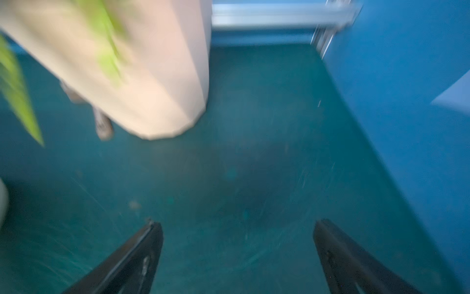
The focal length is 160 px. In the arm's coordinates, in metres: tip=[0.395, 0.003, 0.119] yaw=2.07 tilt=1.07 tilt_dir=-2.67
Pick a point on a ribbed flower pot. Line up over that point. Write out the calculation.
Ribbed flower pot: at (158, 76)
Spot straight below the gripper: (229, 252)
Offset right in the image ≈ -0.076 m
Offset up in the image ≈ 0.129 m
Image right, in the arm's axes = (cos(yaw), sin(yaw)) = (cos(2.07), sin(2.07)) = (-0.479, 0.878)
Image up, in the arm's axes = (-sin(yaw), cos(yaw)) = (-0.878, -0.479)
Move = offset right · image right + offset up · image up = -0.076 · (-0.479, 0.878) + 0.129 · (-0.878, -0.479) = (-0.077, -0.129) m
Target = tip + move = (0.395, 0.003) + (-0.077, -0.129) = (0.318, -0.126) m
Length of the move = √((-0.077)² + (-0.129)²) = 0.150 m
Lined up already (within 0.02 m)? 0.150 ≥ 0.02, so no
